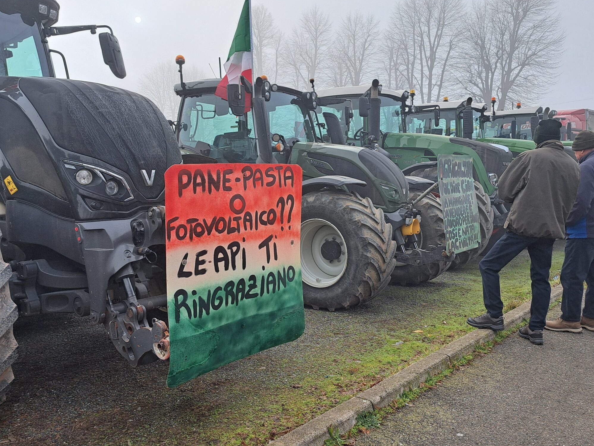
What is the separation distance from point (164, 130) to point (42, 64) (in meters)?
1.63

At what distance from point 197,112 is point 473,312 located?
166 inches

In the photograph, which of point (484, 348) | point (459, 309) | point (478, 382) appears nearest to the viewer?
point (478, 382)

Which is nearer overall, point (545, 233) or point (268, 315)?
point (268, 315)

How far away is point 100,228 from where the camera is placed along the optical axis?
308 cm

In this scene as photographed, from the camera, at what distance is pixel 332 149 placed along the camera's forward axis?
6686mm

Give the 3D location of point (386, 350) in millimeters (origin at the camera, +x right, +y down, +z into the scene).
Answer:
(758, 1080, 4559)

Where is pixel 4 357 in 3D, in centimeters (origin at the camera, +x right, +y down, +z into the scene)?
(-149, 68, 268)

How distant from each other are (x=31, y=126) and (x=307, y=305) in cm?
359

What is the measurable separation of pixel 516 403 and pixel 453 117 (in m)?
10.4

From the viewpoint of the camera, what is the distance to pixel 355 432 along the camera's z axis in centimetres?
321

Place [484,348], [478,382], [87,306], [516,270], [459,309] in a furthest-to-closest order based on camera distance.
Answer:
[516,270]
[459,309]
[484,348]
[478,382]
[87,306]

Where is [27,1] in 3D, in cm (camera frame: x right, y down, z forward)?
(-217, -177, 427)

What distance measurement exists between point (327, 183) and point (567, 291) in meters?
2.65

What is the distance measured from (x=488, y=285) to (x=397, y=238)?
140 cm

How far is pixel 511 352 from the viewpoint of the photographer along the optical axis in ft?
15.6

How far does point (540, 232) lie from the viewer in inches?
192

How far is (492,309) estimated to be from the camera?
5.19 m

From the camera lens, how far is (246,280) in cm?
325

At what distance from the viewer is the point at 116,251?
3056 mm

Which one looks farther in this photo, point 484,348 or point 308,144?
point 308,144

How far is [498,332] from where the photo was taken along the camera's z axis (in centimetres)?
517

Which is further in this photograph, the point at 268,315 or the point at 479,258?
the point at 479,258
